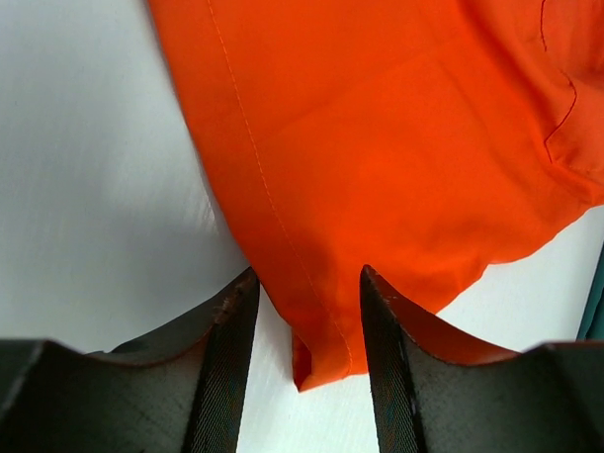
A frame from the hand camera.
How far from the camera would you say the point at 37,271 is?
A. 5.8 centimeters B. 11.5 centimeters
B
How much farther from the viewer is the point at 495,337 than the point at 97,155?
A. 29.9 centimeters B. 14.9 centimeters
B
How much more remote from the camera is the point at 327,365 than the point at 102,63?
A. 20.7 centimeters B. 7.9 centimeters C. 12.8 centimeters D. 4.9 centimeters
D
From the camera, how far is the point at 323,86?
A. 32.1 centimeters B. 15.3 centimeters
B
